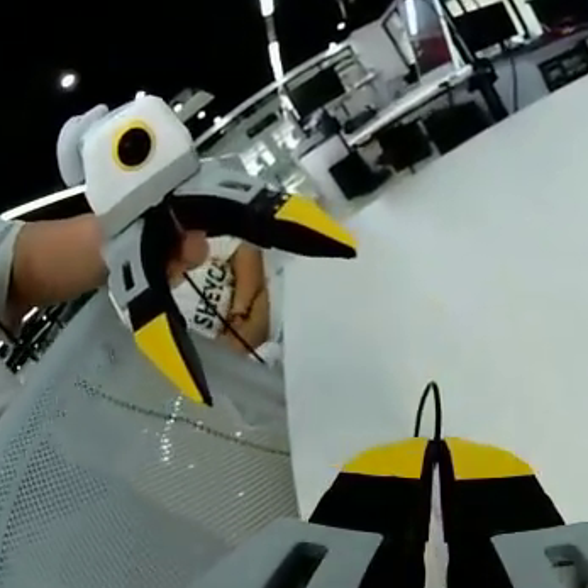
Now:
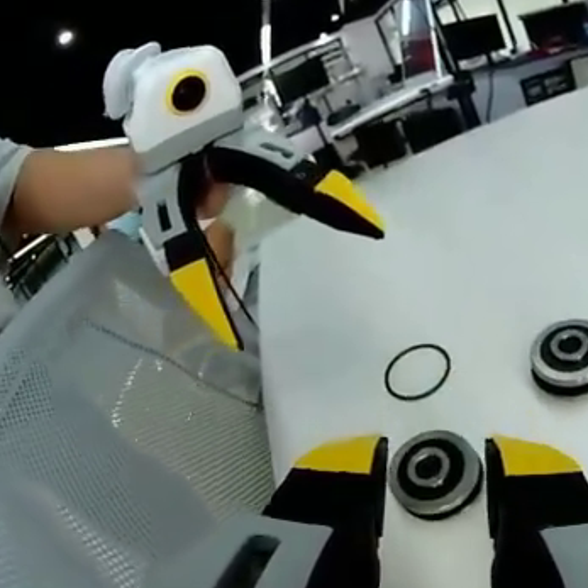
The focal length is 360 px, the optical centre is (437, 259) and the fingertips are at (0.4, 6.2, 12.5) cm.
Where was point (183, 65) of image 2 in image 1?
[123, 119]
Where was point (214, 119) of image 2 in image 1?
[167, 168]
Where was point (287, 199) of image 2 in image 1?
[252, 234]
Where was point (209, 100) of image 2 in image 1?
[156, 150]
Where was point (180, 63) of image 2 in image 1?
[119, 118]
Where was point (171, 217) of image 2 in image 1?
[135, 276]
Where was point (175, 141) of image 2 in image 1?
[133, 197]
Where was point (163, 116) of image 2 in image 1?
[115, 174]
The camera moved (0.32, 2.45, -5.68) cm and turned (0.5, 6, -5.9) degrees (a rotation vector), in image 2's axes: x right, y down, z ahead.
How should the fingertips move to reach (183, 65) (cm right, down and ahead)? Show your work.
Match in image 1: (123, 119)
Lens distortion: too large to triangulate
Depth ≈ 14.1 cm
Right of the camera ≈ -14.0 cm
Down from the camera ≈ -10.8 cm
From the fingertips = (right, down, depth) − fingertips = (-14.0, -10.8, 14.1) − (0.4, 6.2, 12.5) = (-14.4, -17.0, 1.6) cm
If I closed now, would that point be between the fingertips? no
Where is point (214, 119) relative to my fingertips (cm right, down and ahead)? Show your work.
Match in image 1: (167, 168)
Lens distortion: large, but it mostly cancels out here
Corrected for the turn = (167, 168) rotated by (-0.5, -6, 5.9) degrees = (116, 132)
Parallax in x = 116 − 214 = -98 px
Pixels from centre = 116 − 437 = -321 px
Depth = (focal length × move right − pixels from centre × move ahead) ÷ parallax = (360 × 0.32 − (-321) × (-5.68)) ÷ (-98) = (115.2 − 1823.28) ÷ (-98) = -1708.08 ÷ (-98) = 17.4 cm
Right of the camera ≈ -13.4 cm
Down from the camera ≈ -8.4 cm
From the fingertips = (right, down, depth) − fingertips = (-13.4, -8.4, 17.4) − (0.4, 6.2, 12.5) = (-13.8, -14.6, 4.9) cm
If I closed now, would that point be between the fingertips? no
